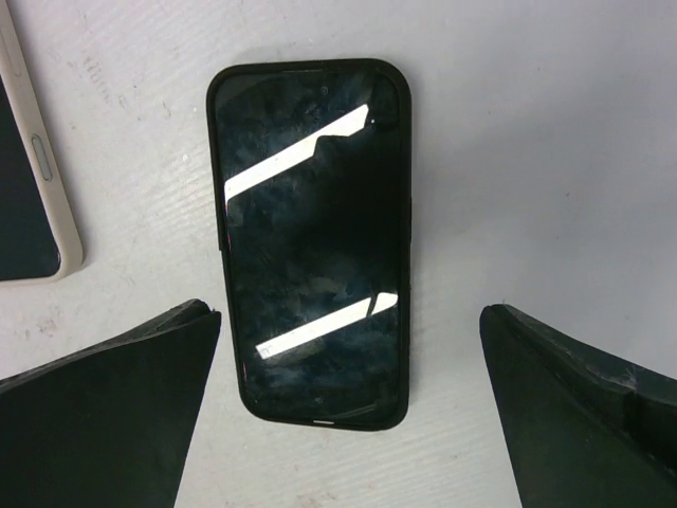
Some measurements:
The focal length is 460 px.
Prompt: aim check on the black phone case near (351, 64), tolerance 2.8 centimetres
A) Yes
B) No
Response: B

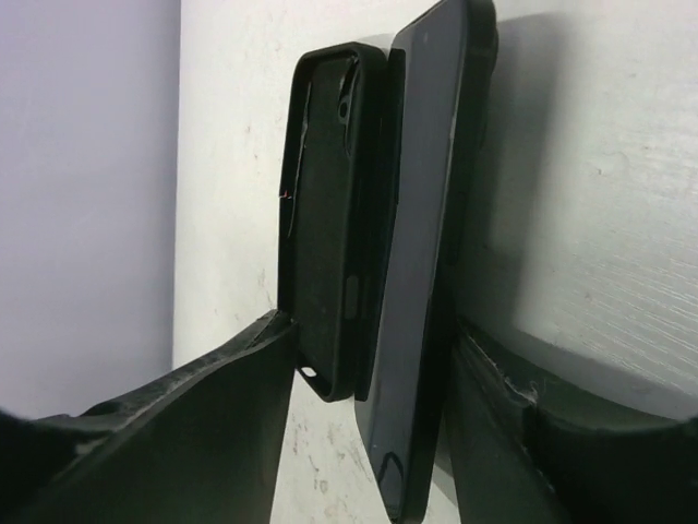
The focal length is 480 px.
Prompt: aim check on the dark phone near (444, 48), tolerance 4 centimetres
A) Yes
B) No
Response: B

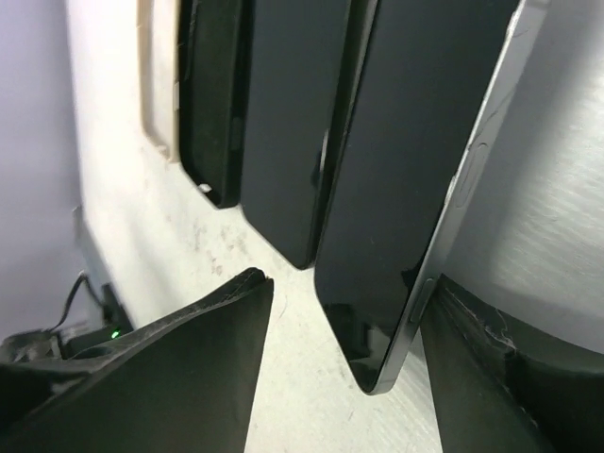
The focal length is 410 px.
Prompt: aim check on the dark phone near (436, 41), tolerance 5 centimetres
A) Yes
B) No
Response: B

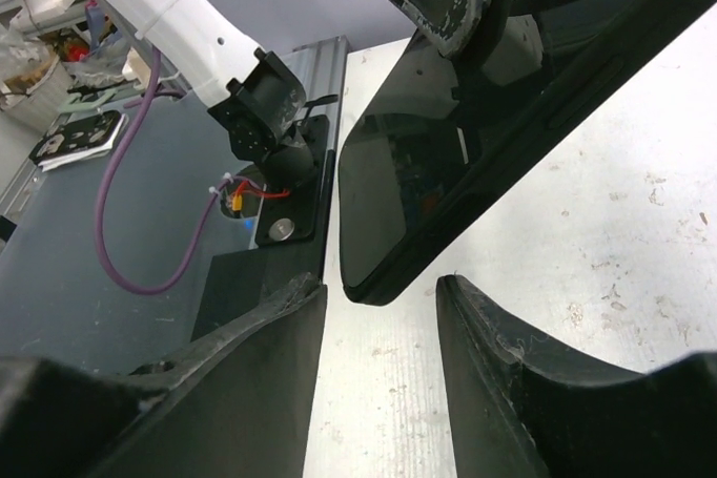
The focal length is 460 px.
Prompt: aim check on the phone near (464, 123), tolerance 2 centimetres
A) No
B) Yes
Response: A

